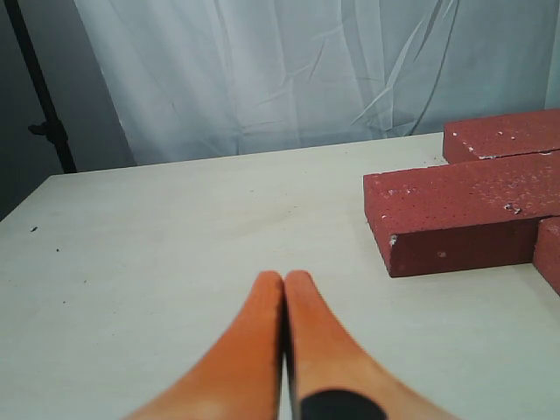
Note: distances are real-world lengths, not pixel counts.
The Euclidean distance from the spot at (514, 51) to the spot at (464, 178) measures 33.9 centimeters.
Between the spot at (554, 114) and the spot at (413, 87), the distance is 20.5 centimeters.
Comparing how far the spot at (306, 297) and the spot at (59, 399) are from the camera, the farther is the spot at (59, 399).
